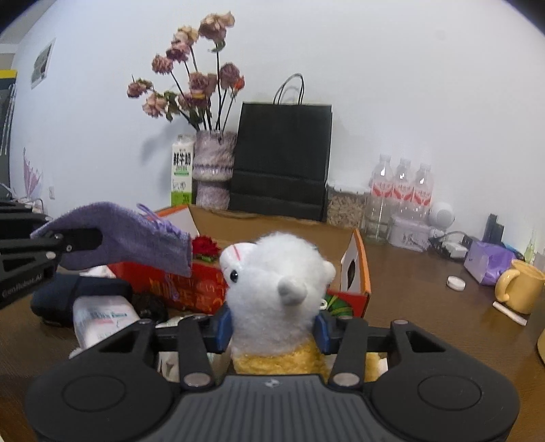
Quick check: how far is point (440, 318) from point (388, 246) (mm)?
313

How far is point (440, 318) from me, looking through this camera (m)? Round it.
0.30

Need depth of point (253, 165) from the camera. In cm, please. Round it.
67

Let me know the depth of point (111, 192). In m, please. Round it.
0.99

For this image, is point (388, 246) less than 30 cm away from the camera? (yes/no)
no

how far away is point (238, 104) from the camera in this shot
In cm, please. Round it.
73

